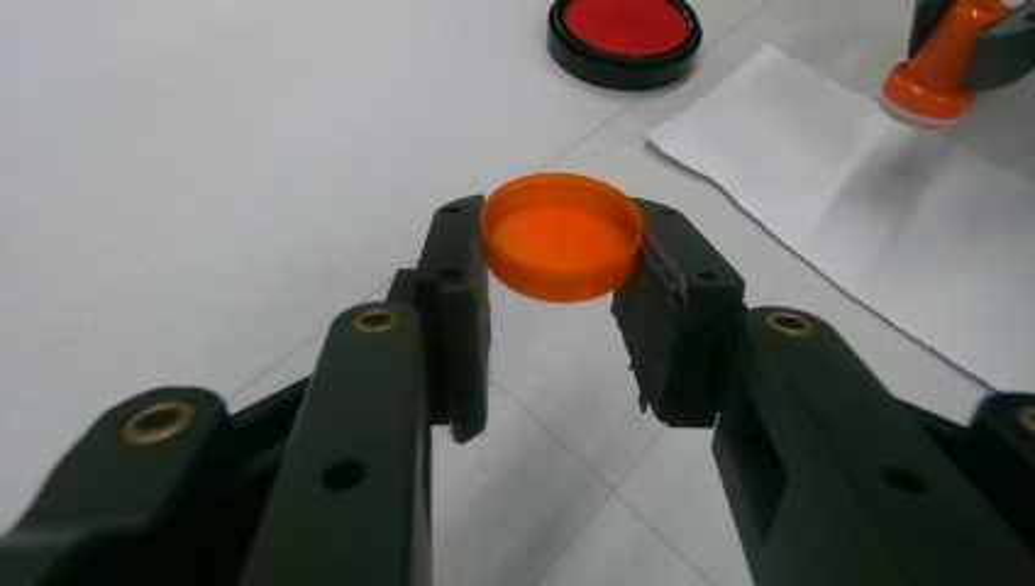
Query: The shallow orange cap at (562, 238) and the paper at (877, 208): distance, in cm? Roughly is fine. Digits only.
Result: 16
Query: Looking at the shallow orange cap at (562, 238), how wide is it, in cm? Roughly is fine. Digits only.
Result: 3
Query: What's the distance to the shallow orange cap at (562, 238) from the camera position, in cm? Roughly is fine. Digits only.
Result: 10
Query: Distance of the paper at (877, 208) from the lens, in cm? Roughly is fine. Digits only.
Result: 20
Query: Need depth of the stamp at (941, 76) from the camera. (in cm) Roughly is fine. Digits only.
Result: 16
